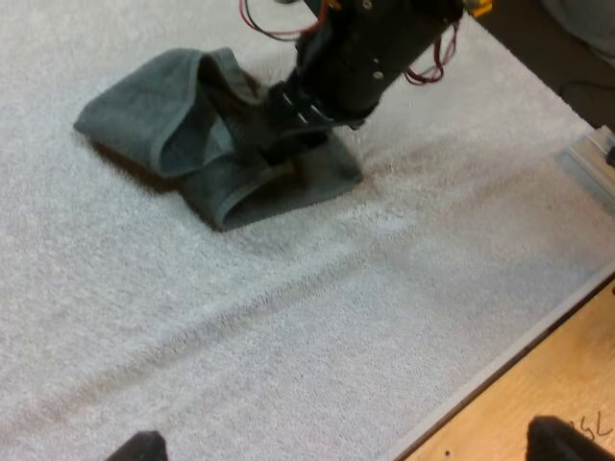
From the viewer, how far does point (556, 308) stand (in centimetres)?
49.5

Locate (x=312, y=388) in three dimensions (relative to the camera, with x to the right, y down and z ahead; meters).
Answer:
(-0.005, 0.102, 0.403)

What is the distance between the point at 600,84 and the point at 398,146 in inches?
25.47

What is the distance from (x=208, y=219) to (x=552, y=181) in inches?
13.32

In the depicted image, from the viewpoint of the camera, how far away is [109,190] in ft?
1.451

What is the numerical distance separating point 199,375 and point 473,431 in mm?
196

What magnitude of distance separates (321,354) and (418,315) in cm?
8.8

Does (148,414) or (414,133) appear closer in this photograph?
(148,414)

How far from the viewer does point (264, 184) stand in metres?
0.480

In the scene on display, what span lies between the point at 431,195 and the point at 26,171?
32.9 cm

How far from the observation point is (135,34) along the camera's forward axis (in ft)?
1.743

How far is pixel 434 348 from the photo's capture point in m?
0.444

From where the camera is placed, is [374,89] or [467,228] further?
[467,228]

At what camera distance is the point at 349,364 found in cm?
41.9

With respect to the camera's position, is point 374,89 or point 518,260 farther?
point 518,260

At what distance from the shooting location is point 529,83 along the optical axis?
0.650m

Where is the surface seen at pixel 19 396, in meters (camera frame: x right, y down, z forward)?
(-0.180, 0.093, 0.353)

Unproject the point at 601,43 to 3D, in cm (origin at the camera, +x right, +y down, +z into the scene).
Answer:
(51.0, -35.9, 107.2)

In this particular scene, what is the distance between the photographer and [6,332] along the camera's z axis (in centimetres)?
37.0

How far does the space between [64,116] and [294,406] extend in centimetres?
28.9

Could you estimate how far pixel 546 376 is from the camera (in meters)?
0.457
